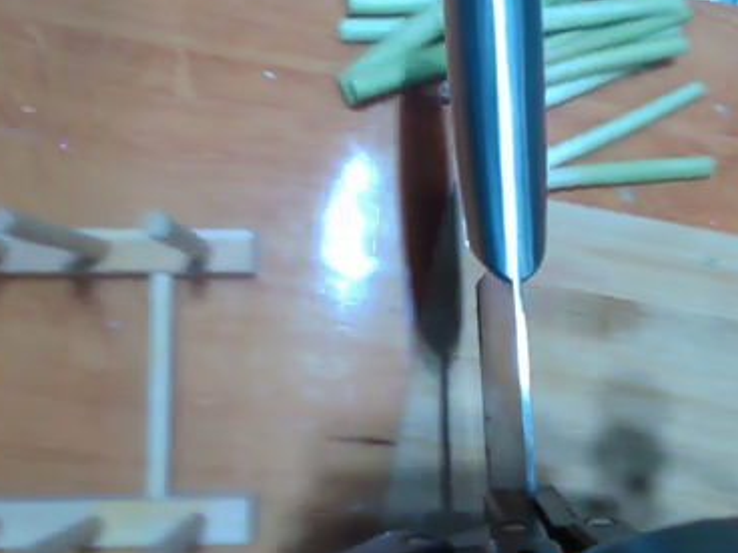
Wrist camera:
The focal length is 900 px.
deeper object, the point at (672, 471) vs the cleaver located at (494, 117)	the point at (672, 471)
distance from the point at (169, 269) to the cleaver located at (494, 117)	0.222 metres
dist the point at (400, 165) to the point at (672, 471)	0.177 metres
sensor-to-point at (63, 33) distance	0.413 metres
the point at (400, 165) observed depth	0.408 metres
the point at (77, 421) distance from lens	0.397 metres
the point at (77, 421) / the point at (652, 39) distance	0.303 metres
